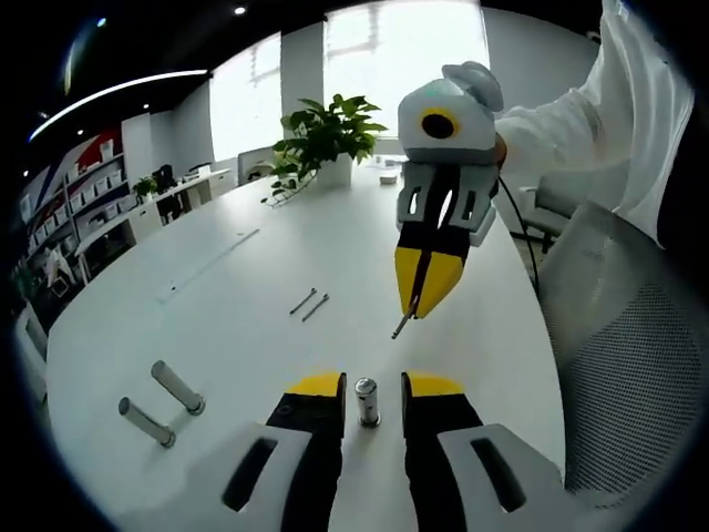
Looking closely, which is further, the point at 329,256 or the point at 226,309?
the point at 329,256

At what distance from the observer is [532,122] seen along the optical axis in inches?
7.18

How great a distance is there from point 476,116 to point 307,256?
0.337m

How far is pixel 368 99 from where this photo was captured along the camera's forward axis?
201.2 cm

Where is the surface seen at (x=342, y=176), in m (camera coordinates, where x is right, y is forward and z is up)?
(-0.100, 0.809, 0.345)

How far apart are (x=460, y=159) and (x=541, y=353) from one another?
223 millimetres

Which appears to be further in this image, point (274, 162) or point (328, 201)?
point (274, 162)

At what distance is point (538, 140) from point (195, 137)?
4994 millimetres

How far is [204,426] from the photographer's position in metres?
0.141

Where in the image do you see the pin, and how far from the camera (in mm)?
(365, 401), 131 mm

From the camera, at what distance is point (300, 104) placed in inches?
85.46

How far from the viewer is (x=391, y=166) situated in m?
1.215

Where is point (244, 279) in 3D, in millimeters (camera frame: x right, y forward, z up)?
(-203, 340, -15)

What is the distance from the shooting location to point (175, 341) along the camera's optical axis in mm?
222

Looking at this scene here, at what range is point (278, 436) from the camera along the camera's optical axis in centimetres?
5.3

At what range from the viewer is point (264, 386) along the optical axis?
0.623ft

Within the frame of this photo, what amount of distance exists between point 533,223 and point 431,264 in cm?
165.2

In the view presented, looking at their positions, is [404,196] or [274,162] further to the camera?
[274,162]
